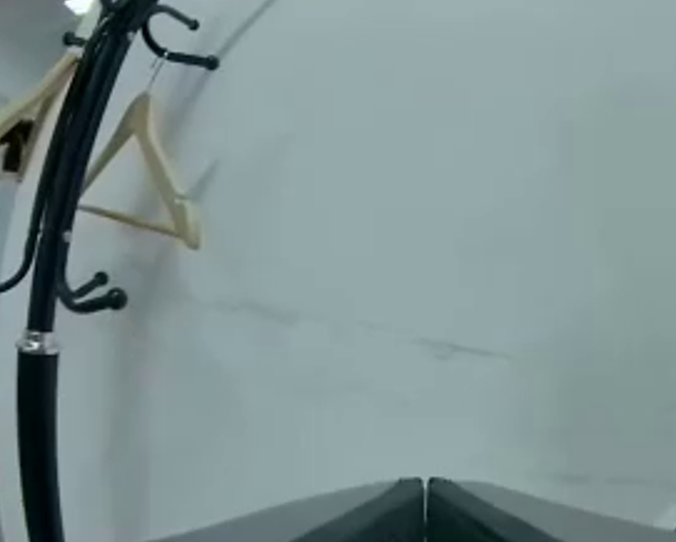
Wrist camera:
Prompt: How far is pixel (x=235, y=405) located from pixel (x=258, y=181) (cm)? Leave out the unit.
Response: 33.7

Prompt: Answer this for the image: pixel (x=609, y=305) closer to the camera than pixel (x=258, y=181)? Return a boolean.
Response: True

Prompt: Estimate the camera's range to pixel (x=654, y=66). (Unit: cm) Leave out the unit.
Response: 42.7

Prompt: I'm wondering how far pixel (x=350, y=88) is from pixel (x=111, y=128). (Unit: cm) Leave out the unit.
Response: 48.3

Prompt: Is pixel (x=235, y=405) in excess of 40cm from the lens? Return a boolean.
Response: True

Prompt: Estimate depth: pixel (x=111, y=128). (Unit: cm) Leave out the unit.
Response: 69.6

